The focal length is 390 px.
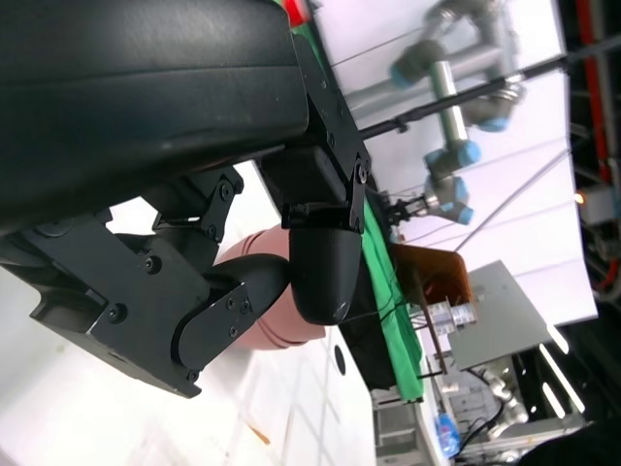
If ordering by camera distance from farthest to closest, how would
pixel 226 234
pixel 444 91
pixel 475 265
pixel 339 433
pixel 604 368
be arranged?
pixel 604 368 > pixel 475 265 > pixel 444 91 > pixel 339 433 > pixel 226 234

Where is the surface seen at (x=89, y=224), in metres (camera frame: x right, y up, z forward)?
(-0.044, 0.002, 0.074)

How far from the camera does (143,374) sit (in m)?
0.090

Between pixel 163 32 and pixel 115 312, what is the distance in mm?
55

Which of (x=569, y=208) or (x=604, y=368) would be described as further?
(x=604, y=368)

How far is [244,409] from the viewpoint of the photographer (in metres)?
0.372

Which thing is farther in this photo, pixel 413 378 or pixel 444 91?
pixel 444 91

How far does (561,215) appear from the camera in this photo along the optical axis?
2123 millimetres

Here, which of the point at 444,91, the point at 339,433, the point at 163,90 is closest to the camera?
the point at 163,90

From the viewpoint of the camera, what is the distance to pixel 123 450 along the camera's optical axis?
23.0 centimetres

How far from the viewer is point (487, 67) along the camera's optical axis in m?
1.585

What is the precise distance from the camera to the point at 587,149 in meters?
3.328

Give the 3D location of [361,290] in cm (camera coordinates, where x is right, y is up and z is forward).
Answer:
(11.9, -15.0, 100.4)

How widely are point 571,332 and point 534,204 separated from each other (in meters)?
3.073

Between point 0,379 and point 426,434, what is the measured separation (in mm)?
1316

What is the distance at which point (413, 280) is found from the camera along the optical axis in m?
1.254

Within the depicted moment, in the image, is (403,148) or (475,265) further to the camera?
(475,265)

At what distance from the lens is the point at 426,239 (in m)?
2.140

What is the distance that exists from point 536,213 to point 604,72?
1457 millimetres

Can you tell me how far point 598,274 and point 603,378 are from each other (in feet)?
3.418

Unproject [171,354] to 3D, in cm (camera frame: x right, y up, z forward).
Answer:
(-3.5, -2.9, 9.3)

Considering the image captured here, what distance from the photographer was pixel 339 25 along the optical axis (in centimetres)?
180.5

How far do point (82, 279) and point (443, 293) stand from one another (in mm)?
1221
